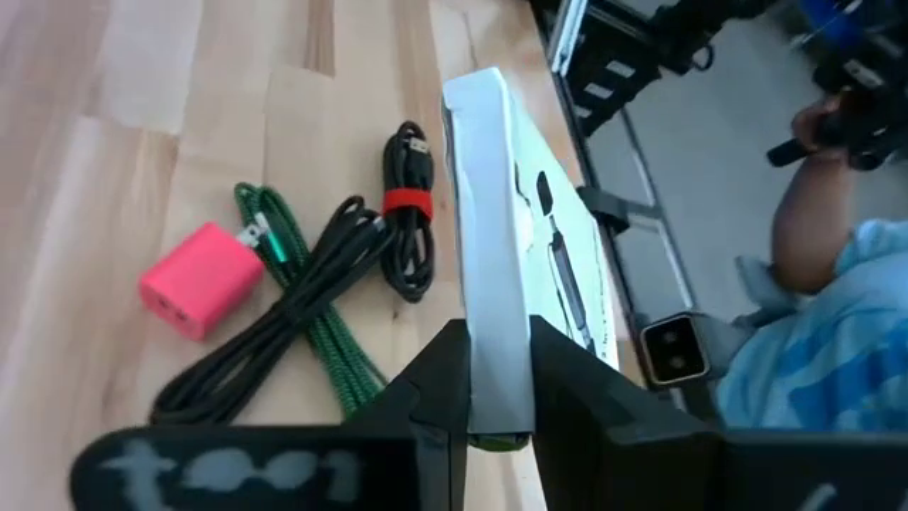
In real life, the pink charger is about 7 cm long.
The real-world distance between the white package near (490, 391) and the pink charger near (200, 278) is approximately 16 cm.
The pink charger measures 4 cm across.
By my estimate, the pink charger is 19 cm from the camera.
